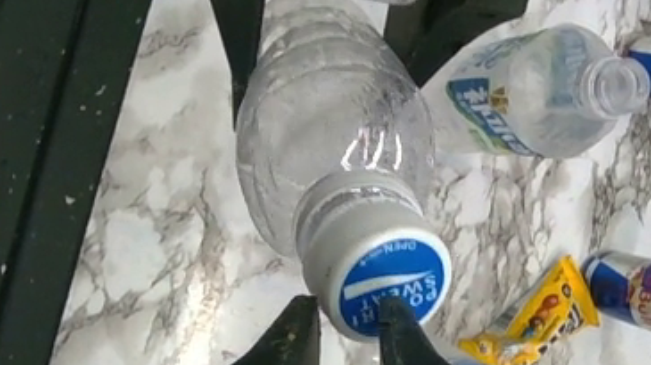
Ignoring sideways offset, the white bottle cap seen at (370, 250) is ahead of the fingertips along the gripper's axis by 7 millimeters.
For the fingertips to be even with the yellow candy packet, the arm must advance 209 millimeters.
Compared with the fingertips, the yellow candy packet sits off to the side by 142 millimeters to the right.
